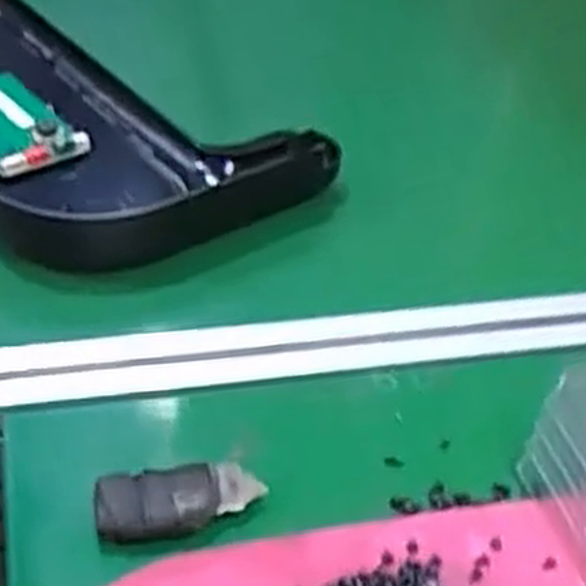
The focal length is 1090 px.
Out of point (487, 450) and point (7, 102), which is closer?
point (487, 450)

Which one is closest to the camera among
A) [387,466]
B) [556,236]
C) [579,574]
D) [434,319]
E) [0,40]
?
[579,574]

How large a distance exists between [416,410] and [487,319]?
0.10 m

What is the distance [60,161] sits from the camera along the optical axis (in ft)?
2.22

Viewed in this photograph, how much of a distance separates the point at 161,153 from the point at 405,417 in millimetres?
265

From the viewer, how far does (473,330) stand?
1.949 ft

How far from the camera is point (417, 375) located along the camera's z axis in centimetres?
55.3

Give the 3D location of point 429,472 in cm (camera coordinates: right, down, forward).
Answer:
(6.4, 8.4, 51.0)

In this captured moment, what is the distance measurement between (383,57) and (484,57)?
4.72 inches

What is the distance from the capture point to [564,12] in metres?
1.23

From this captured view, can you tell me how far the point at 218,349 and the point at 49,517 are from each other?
0.421ft

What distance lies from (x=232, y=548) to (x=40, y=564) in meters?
0.10

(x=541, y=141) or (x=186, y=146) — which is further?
(x=541, y=141)

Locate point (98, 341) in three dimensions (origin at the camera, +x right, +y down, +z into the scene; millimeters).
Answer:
(-100, 25, 561)

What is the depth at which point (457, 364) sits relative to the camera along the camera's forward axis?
0.56 m

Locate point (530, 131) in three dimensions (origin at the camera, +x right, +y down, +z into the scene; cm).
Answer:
(28.5, -19.3, 133.4)

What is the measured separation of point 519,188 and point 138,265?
2.742ft

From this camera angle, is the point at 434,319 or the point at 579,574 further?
the point at 434,319

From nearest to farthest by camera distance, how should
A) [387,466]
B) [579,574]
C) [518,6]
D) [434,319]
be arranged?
[579,574] → [387,466] → [434,319] → [518,6]

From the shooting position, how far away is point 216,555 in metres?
0.45

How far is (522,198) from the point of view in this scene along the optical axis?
137.6 centimetres

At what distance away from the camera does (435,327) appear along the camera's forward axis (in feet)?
1.94

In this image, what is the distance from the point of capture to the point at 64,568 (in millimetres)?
485
